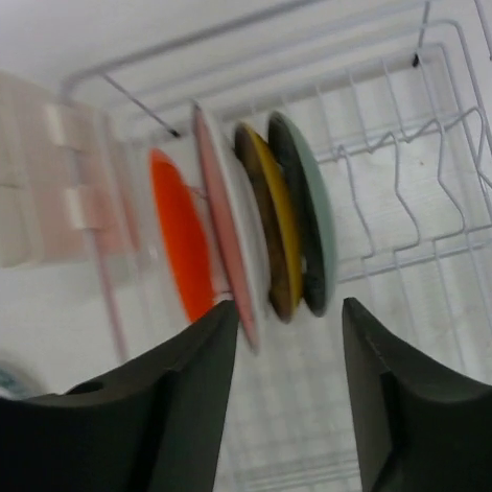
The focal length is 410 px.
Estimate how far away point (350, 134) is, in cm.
36.7
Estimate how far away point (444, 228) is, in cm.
35.8
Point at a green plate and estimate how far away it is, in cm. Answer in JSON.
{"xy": [291, 150], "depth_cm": 24.4}
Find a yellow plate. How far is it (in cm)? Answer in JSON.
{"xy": [275, 206], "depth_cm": 23.6}
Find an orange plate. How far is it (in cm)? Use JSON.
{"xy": [187, 248], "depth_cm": 25.2}
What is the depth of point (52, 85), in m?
0.41
